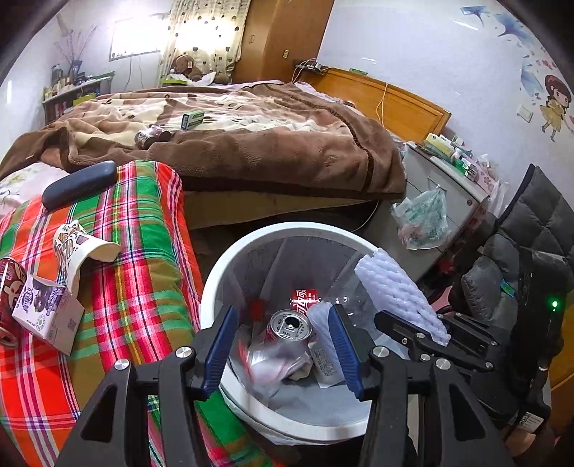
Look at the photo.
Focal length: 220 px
From the lens, the spot at column 424, row 280 is about 92 centimetres away.
Between the spot at column 173, row 153 and the spot at column 295, row 386, the nearer to the camera turns out to be the spot at column 295, row 386.
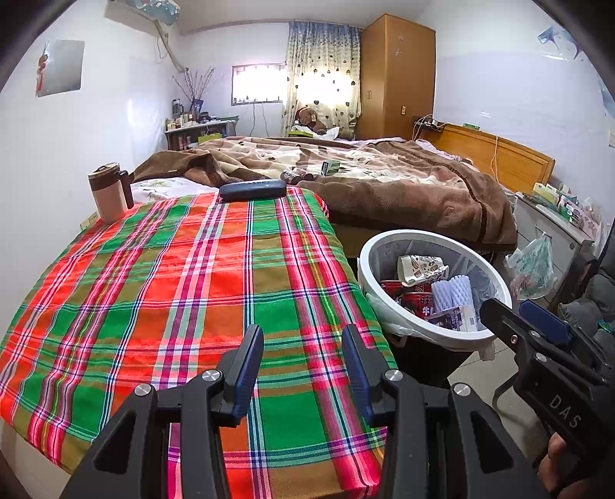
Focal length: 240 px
From the lens, the spot at column 311, row 119 is about 224 centimetres away.
Between the spot at column 467, row 301 and the spot at column 474, row 326, the nearer to the camera turns out to be the spot at column 474, row 326.
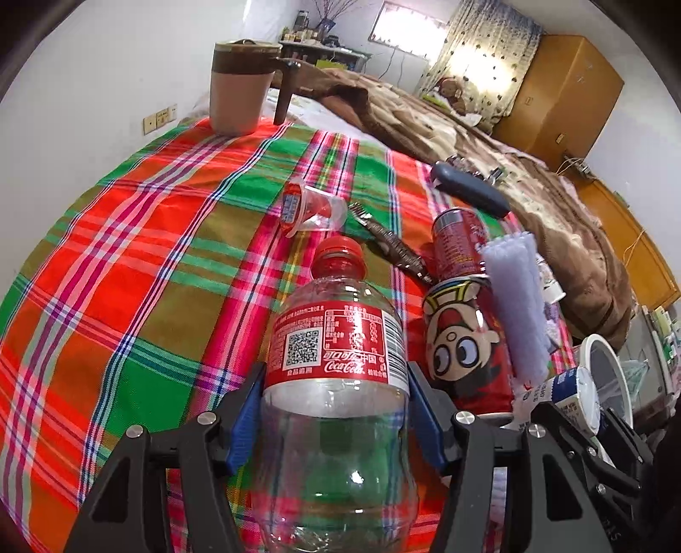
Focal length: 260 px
From the lens, the spot at column 135, row 158 is about 20 centimetres away.
Between the spot at column 230, row 332 and the spot at column 545, row 258, the nearer to the camera turns out to be the spot at column 230, row 332.
